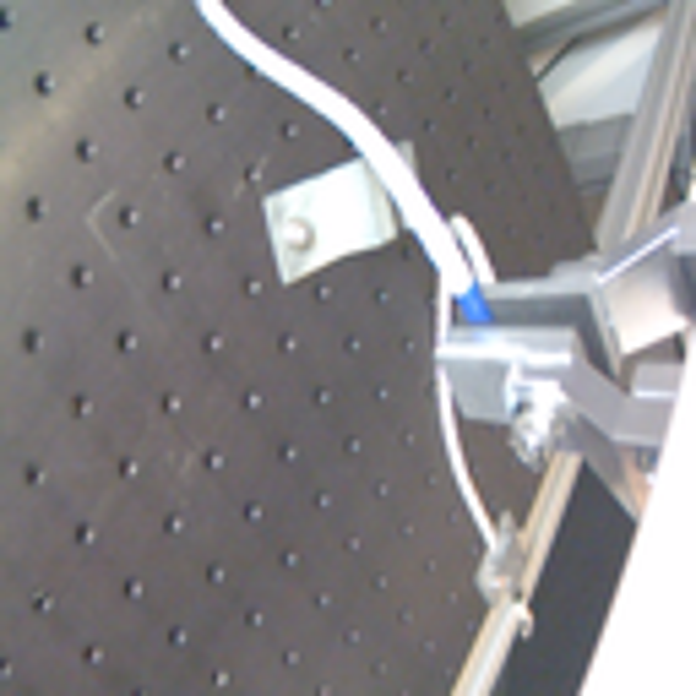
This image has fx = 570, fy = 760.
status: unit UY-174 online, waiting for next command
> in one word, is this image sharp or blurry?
blurry
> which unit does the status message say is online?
it says unit UY-174 is online.
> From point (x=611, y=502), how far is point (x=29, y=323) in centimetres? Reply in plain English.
Roughly 46.3 cm.
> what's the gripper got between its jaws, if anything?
looks like a white cable's blue end
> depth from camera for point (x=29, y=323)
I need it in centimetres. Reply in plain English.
Estimated at 18.2 cm.
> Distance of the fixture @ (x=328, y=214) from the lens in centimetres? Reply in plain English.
Looks like 25.4 cm.
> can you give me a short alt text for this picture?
a tilted close-up of metal gripper parts and a white cable over a dark board full of evenly spaced holes.
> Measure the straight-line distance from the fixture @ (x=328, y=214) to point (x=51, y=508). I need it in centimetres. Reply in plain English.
approx 14.9 cm
